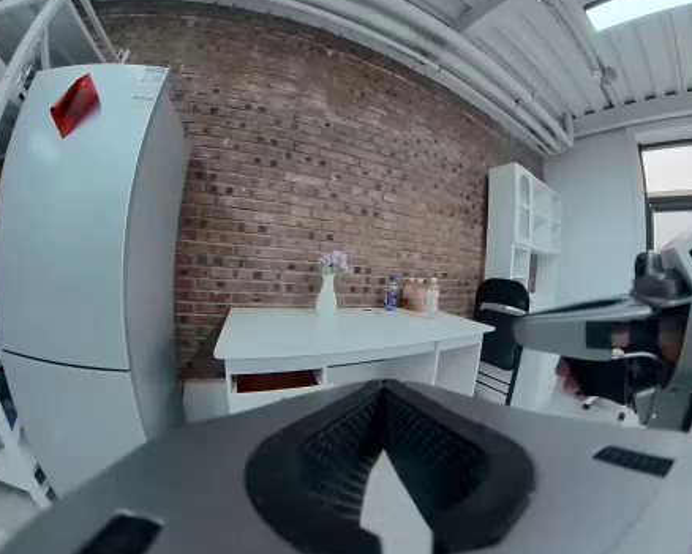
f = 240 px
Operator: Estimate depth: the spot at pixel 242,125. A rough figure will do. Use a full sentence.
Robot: The z-distance from the camera to the spot at pixel 242,125 is 1096 millimetres.
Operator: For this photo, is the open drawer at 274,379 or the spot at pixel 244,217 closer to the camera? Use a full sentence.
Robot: Between the open drawer at 274,379 and the spot at pixel 244,217, the one more in the foreground is the open drawer at 274,379.
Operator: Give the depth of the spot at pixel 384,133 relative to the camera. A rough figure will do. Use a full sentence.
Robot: The spot at pixel 384,133 is at a depth of 1384 millimetres.
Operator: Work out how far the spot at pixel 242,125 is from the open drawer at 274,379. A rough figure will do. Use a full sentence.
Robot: The spot at pixel 242,125 and the open drawer at 274,379 sit about 1221 millimetres from each other.
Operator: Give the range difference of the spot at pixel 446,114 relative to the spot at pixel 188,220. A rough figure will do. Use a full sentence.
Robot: The spot at pixel 446,114 is farther from the camera than the spot at pixel 188,220 by 479 millimetres.
